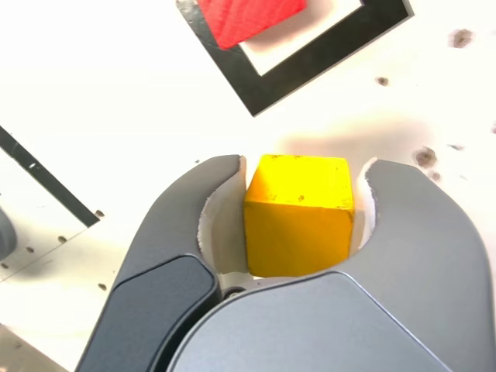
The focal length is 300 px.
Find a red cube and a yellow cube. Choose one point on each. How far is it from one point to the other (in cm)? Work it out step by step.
Red cube: at (246, 17), depth ≈ 12.4 cm
Yellow cube: at (300, 221), depth ≈ 10.7 cm
Gap across the image ≈ 8.4 cm
Depth gap = 12.4 - 10.7 = 1.7 cm
Distance = √(gap across the image² + depth gap²) = √(8.4² + 1.7²) = 8.6 cm
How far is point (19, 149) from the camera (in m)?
0.242
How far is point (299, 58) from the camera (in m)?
0.166
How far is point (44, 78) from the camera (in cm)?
20.4
